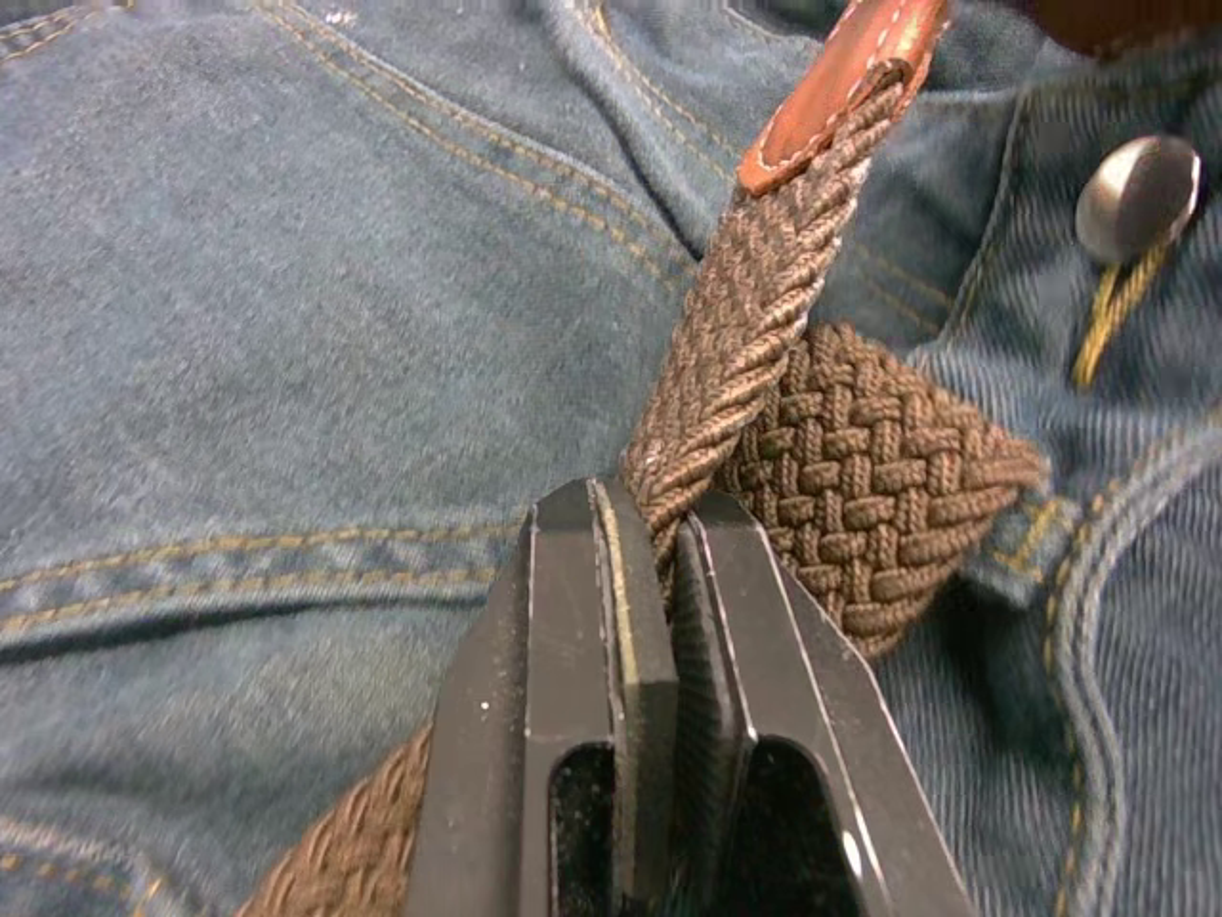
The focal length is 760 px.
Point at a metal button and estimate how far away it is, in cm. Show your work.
Position in the image: (1138, 201)
Edge pixels: (1103, 162), (1177, 236)
Size in the image = √((1177 - 1103)² + (236 - 162)²) = 105 px
Physical size ≈ 1.5 cm
Distance = focal length × physical size / size in the image = 760 × 1.5 / 105 = 10.9 cm
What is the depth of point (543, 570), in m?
0.070
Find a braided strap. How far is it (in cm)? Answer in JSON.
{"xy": [871, 476], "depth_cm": 8.4}
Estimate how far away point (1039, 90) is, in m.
0.123
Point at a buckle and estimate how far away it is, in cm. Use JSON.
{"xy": [631, 765], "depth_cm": 6.1}
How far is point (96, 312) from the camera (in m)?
0.129
